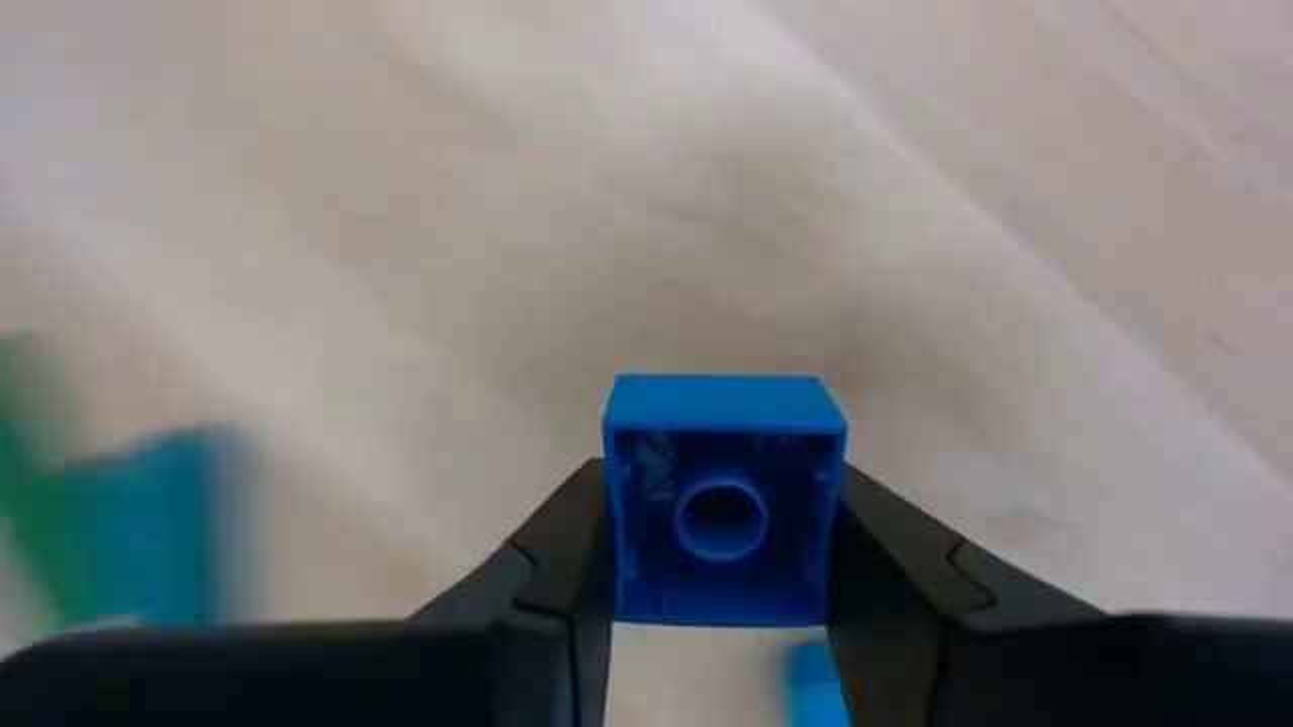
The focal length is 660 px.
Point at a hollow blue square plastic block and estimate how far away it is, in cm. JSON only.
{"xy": [724, 443], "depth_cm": 8.7}
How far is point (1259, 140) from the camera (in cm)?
11.4
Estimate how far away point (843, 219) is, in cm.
12.7
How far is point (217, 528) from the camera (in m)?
0.17
